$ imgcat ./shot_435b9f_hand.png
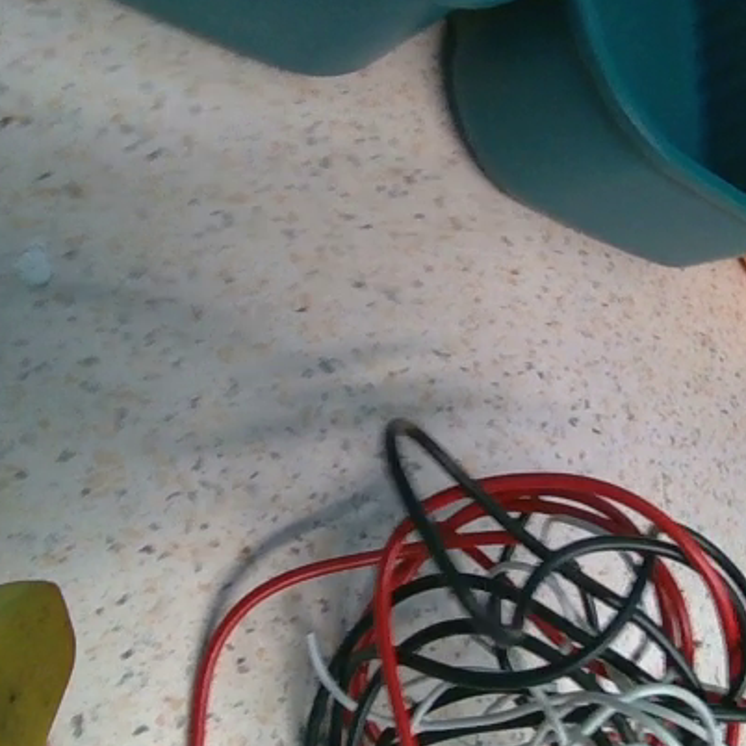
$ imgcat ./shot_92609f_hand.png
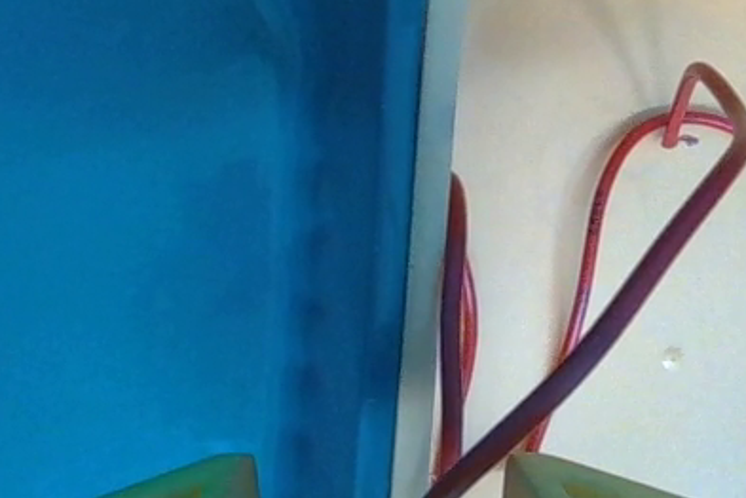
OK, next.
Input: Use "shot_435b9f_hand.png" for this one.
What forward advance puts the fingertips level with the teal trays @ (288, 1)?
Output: 4.2 inches
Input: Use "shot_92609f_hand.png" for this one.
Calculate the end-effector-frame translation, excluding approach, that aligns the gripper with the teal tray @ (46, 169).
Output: 2.9 inches left and 0.3 inches up
